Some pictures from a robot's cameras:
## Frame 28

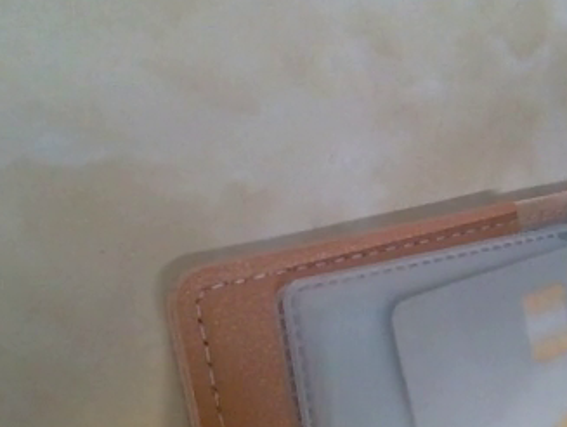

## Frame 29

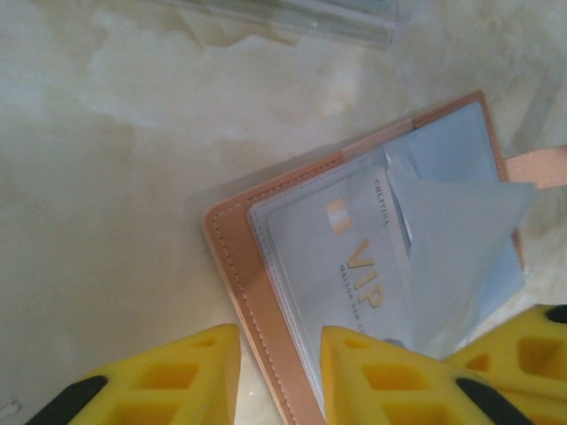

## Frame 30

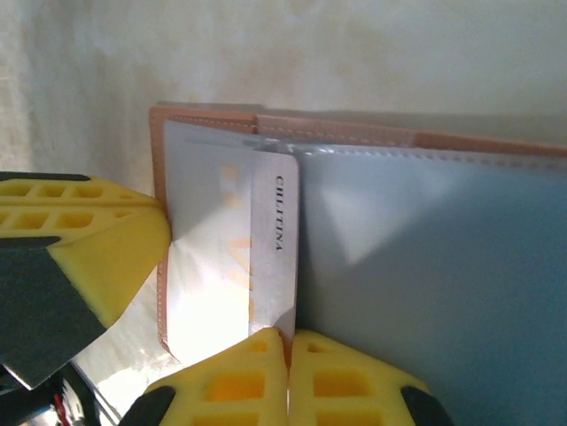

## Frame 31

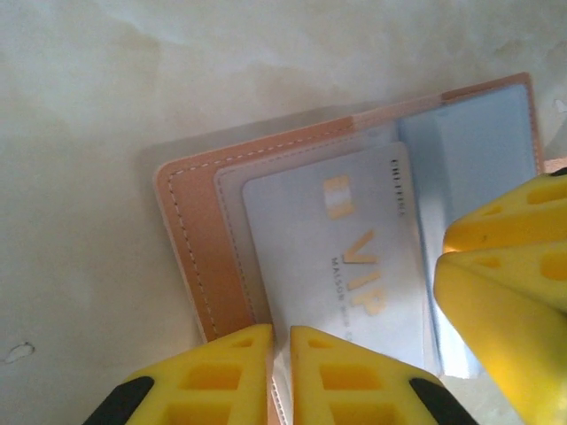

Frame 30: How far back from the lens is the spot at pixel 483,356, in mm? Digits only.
66
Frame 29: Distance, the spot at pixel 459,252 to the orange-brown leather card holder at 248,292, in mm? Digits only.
102
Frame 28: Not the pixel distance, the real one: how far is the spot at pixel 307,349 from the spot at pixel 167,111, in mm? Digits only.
35
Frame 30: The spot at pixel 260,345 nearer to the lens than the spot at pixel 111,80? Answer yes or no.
Yes.
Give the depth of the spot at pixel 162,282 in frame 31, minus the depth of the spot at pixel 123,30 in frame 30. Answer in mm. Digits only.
-47
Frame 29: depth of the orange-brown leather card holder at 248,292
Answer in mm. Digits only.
110
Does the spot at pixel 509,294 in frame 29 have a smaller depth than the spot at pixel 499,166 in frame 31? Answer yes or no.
No.
